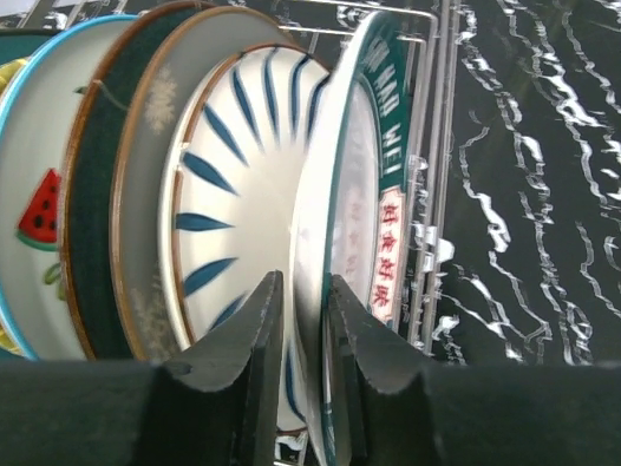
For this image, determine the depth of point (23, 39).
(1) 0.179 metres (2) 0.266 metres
2

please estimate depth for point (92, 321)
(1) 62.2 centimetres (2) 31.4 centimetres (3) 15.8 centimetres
3

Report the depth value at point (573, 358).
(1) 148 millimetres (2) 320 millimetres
2

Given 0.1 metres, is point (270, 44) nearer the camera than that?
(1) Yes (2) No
2

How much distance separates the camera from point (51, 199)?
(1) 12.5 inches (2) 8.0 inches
2

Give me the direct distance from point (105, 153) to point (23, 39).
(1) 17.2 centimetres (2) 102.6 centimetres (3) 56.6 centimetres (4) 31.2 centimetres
1

